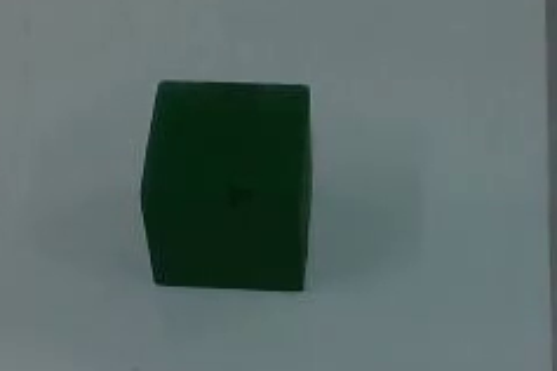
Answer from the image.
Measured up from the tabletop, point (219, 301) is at 0.0 centimeters.
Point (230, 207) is 4.9 centimeters above the tabletop.
